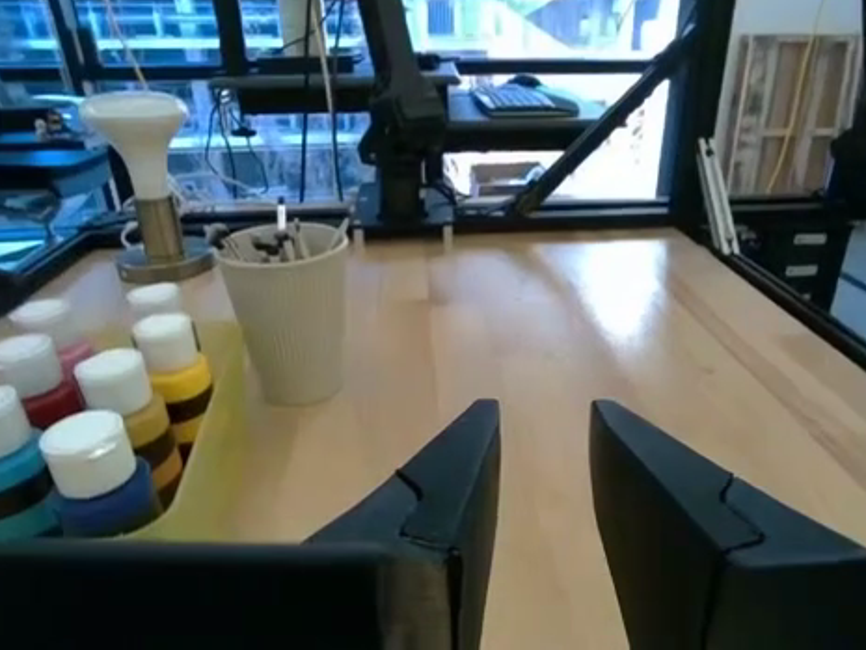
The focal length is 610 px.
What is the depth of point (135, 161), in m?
0.588
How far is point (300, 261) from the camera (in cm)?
36.7
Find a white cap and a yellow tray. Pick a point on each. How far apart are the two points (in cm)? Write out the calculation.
White cap: at (84, 446), depth ~ 21.7 cm
Yellow tray: at (196, 520), depth ~ 26.0 cm
Gap across the image ~ 4.6 cm
Depth gap = 26.0 - 21.7 = 4.3 cm
Total distance = sqrt(gap across the image**2 + depth gap**2) = sqrt(4.6**2 + 4.3**2) = 6.3 cm
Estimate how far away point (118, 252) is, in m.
0.640
